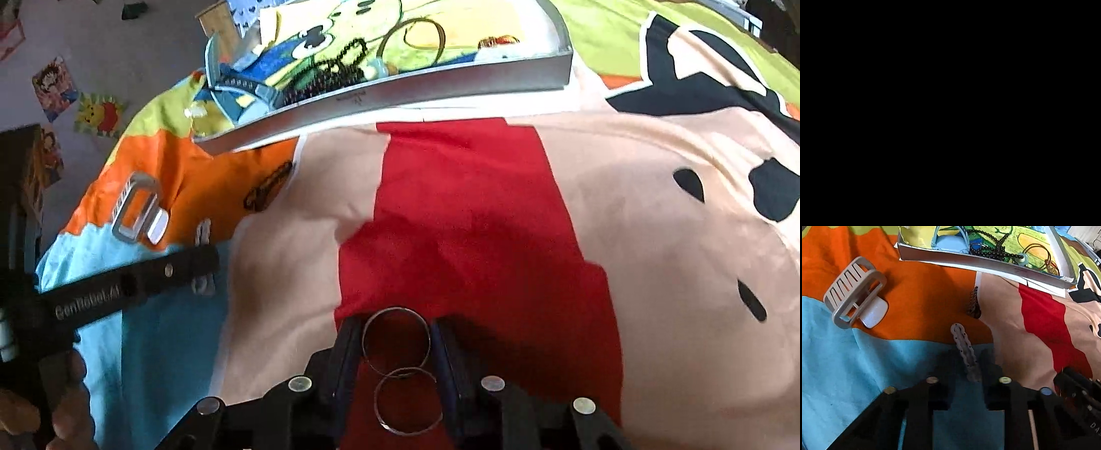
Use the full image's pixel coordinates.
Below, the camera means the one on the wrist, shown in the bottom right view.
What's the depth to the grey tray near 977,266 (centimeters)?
20.0 centimetres, roughly.
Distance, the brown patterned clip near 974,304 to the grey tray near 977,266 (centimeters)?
The distance is about 7.2 centimetres.
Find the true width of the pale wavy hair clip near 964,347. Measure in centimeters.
Approximately 1.2 centimetres.
